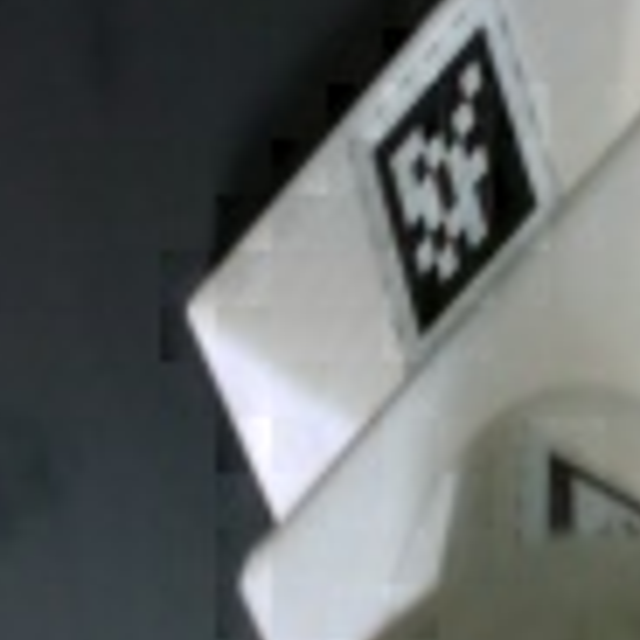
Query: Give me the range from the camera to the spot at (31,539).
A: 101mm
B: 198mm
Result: B
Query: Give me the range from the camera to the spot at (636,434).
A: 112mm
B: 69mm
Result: A
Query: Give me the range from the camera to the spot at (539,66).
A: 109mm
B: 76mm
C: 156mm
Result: C
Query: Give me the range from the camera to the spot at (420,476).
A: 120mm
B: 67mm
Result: A
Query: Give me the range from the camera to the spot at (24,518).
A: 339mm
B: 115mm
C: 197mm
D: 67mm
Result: C
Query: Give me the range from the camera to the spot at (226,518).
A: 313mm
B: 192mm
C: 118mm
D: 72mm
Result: B
